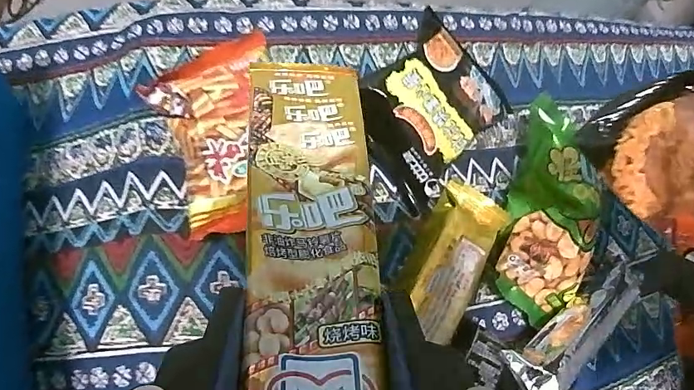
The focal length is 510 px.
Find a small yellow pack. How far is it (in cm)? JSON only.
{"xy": [455, 267], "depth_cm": 25.8}
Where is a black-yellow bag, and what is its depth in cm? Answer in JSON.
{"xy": [430, 118], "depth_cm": 28.9}
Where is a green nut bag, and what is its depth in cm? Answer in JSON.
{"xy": [550, 226], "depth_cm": 27.1}
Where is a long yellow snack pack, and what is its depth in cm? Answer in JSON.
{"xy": [314, 242], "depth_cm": 12.0}
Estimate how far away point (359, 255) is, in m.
0.120
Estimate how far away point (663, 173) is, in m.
0.166
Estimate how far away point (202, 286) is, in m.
0.248
